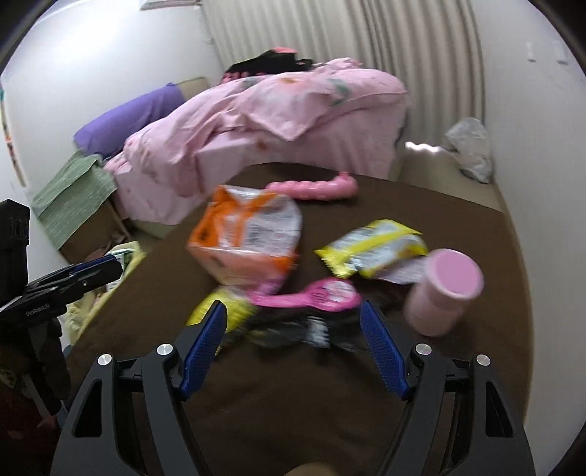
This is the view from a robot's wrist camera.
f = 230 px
### Pick the nearer of the point at (448, 151) and the point at (409, 82).
the point at (409, 82)

### Say which is nearer to the lens: the point at (162, 75) or the point at (318, 390).
the point at (318, 390)

### Camera distance of the point at (212, 81)?
2.04 m

